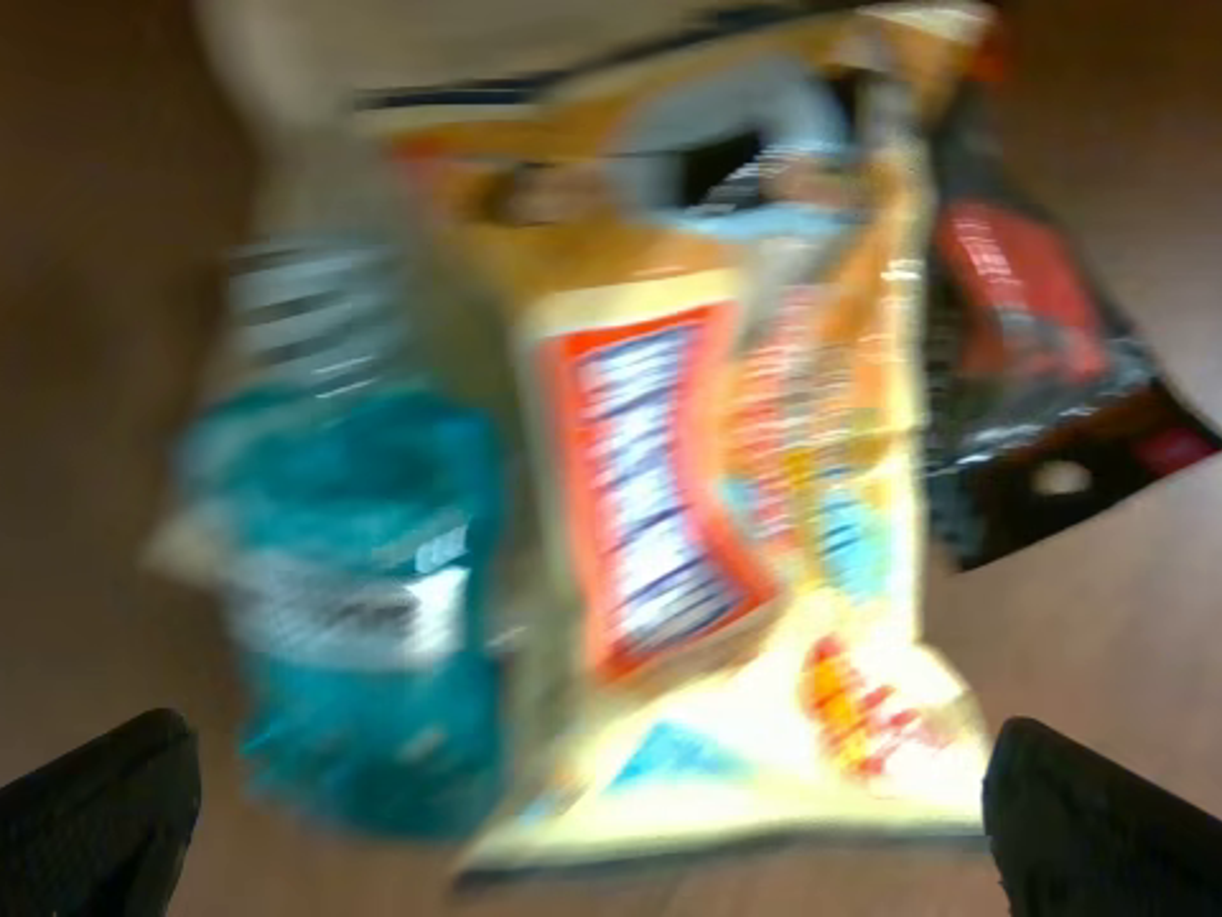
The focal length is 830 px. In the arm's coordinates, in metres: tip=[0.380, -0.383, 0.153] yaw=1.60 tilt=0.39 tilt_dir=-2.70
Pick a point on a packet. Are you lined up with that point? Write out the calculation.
Packet: at (1062, 424)
Spot straight below the gripper: (675, 535)
Error right in the image ~ 0.105 m
Error up in the image ~ 0.035 m
Image right, in the arm's axes = (cos(yaw), sin(yaw)) = (cos(1.60), sin(1.60)) = (-0.029, 1.000)
Image up, in the arm's axes = (-sin(yaw), cos(yaw)) = (-1.000, -0.029)
Move = error right * image right + error up * image up = 0.105 * (-0.029, 1.000) + 0.035 * (-1.000, -0.029) = (-0.038, 0.104) m
Goal = tip + move = (0.380, -0.383) + (-0.038, 0.104) = (0.342, -0.279) m
Length of the move = sqrt((-0.038)**2 + 0.104**2) = 0.111 m
Lined up (within 0.02 m)? 0.111 >= 0.02, so no
